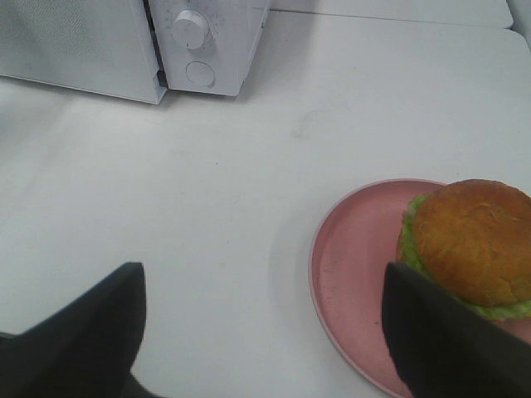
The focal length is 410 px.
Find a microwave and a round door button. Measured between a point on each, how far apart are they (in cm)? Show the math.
Microwave: pixel (126, 49), depth ~ 48.4 cm
Round door button: pixel (191, 28), depth ~ 43.7 cm
Difference in the image plane ~ 8.4 cm
Depth difference = 48.4 - 43.7 = 4.7 cm
Straight-line distance = sqrt(difference in the image plane**2 + depth difference**2) = sqrt(8.4**2 + 4.7**2) = 9.6 cm
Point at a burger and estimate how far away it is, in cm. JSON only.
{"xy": [465, 235], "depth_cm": 26.4}
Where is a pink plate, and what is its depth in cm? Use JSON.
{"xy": [357, 236], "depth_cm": 38.6}
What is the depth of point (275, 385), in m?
0.317
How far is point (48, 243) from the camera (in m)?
0.400
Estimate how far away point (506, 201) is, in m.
0.273
